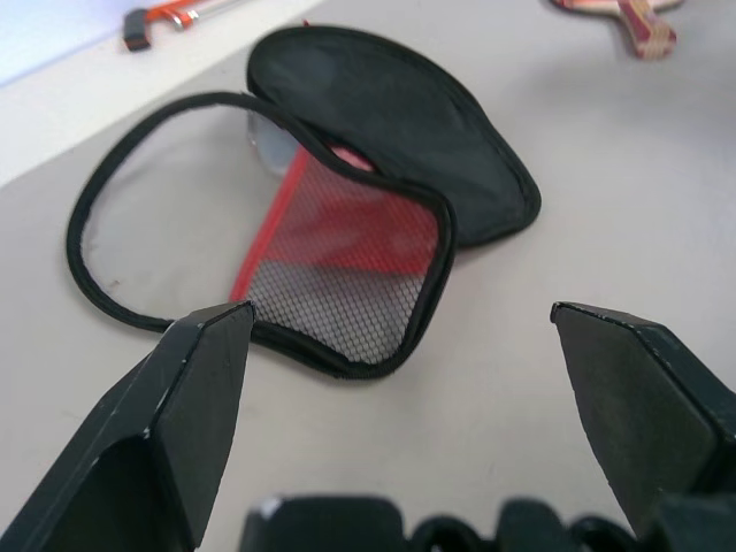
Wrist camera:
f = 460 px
### I'm trying to tell which is farther from the camera, the point at column 202, row 393 or the point at column 480, row 151.
the point at column 480, row 151

